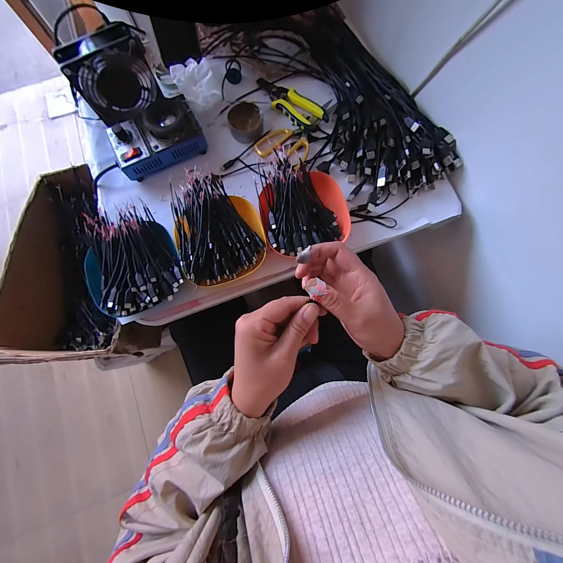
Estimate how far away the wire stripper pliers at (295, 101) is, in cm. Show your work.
Edge pixels: (258, 78), (327, 122)
Real size across the line of sight ≈ 15.3 cm
Size in pixels = √((327 - 258)² + (122 - 78)²) = 82 px
Focal length ≈ 250 px
Depth = focal length × real size / size in pixels = 250 × 15.3 / 82 = 46.6 cm
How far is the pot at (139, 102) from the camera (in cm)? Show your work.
Edge pixels: (92, 33), (172, 166)
Real size across the line of sight ≈ 25.9 cm
Size in pixels = √((172 - 92)² + (166 - 33)²) = 155 px
Depth = focal length × real size / size in pixels = 250 × 25.9 / 155 = 41.8 cm
